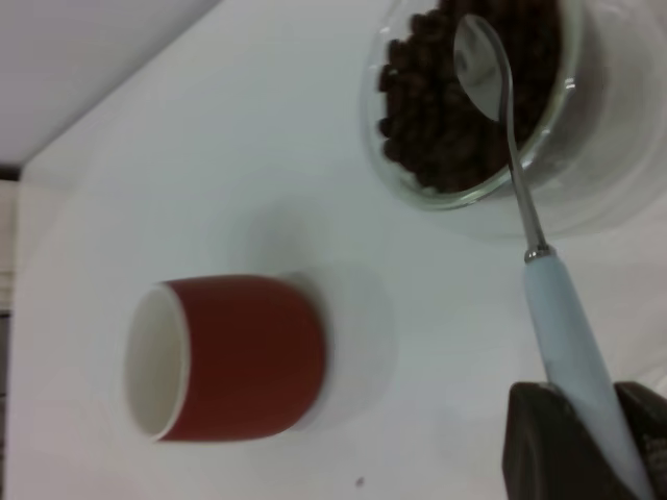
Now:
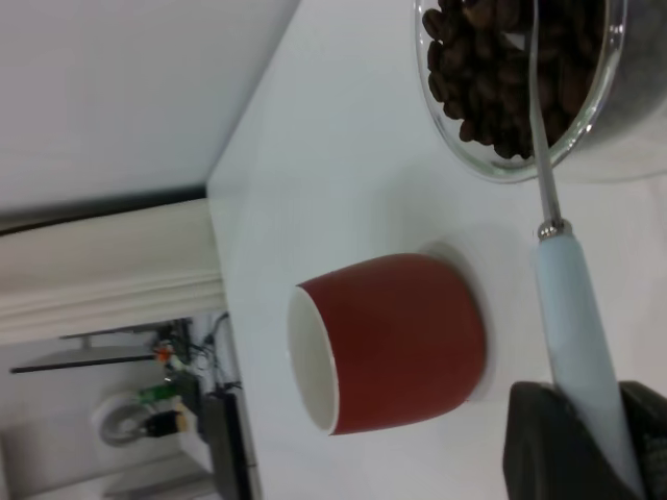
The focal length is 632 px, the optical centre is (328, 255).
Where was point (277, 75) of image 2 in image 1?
[151, 79]
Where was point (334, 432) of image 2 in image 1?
[161, 438]
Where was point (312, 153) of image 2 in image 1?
[173, 163]
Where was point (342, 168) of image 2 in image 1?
[206, 185]
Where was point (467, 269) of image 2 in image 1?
[321, 303]
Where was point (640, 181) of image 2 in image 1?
[499, 252]
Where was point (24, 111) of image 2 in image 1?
out of view
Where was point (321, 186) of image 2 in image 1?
[176, 198]
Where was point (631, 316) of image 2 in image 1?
[467, 364]
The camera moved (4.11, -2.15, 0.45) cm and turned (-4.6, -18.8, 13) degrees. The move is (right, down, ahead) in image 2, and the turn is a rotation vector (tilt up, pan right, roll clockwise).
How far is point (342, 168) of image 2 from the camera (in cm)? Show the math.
Same point in image 1: (206, 185)
Lens distortion: small
Without the rotation = (206, 185) rotated by (4.6, 18.8, -13) degrees = (395, 140)
Shift in x = 395 - 342 = 53 px
Pixels from centre = 395 - 328 = 67 px
Depth = (focal length * move right - pixels from centre * move ahead) / shift = (632 * 4.11 - 67 * 0.45) / 53 = (2597.52 - 30.15) / 53 = 2567.37 / 53 = 48.4 cm
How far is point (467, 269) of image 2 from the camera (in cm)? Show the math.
Same point in image 1: (321, 303)
Lens distortion: small
Without the rotation = (321, 303) rotated by (4.6, 18.8, -13) degrees = (539, 229)
Shift in x = 539 - 467 = 72 px
Pixels from centre = 539 - 328 = 211 px
Depth = (focal length * move right - pixels from centre * move ahead) / shift = (632 * 4.11 - 211 * 0.45) / 72 = (2597.52 - 94.95) / 72 = 2502.57 / 72 = 34.8 cm
